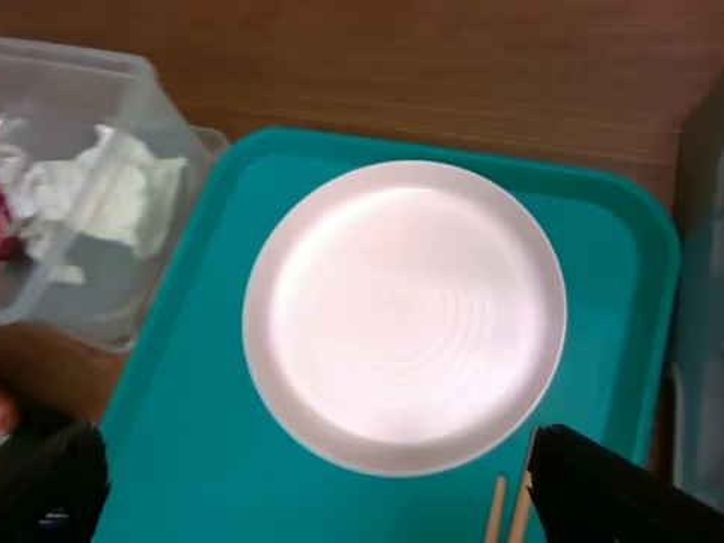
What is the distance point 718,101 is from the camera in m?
0.255

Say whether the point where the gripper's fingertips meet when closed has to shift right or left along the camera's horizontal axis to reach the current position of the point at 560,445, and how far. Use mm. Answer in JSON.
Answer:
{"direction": "right", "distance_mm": 43}

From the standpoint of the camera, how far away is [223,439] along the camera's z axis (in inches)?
11.98

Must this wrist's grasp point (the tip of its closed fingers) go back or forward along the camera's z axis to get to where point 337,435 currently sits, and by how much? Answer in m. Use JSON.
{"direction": "forward", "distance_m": 0.184}

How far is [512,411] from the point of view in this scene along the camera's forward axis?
0.839 ft

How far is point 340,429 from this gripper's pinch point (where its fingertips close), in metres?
0.195

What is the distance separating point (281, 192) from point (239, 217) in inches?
1.46

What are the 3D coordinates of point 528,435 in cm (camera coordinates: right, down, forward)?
(8.6, 8.6, 26.4)

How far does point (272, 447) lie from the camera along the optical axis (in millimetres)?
295

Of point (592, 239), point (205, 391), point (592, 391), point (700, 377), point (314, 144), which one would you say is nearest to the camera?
point (700, 377)

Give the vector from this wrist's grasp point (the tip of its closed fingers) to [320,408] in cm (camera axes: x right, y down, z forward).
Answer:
(-1.6, 4.6, 19.5)

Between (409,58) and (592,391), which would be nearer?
(592,391)

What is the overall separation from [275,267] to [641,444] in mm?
222

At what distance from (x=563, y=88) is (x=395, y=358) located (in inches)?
8.23

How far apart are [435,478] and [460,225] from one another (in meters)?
0.148

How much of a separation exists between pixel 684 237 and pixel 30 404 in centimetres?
43.8

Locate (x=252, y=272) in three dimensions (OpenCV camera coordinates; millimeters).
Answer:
(-72, 0, 315)

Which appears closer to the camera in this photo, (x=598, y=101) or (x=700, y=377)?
(x=700, y=377)

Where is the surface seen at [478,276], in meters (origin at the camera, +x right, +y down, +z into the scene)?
(0.068, 0.003, 0.296)

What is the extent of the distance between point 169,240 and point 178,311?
5.6cm

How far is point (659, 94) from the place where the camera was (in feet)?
1.032

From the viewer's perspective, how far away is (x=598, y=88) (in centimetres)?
32.6

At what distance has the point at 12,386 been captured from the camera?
1.191ft

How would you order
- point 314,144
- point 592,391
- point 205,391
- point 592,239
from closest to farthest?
point 592,391 < point 592,239 < point 205,391 < point 314,144

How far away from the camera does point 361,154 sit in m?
0.345

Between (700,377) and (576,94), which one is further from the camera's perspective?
(576,94)

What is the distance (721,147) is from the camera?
241mm
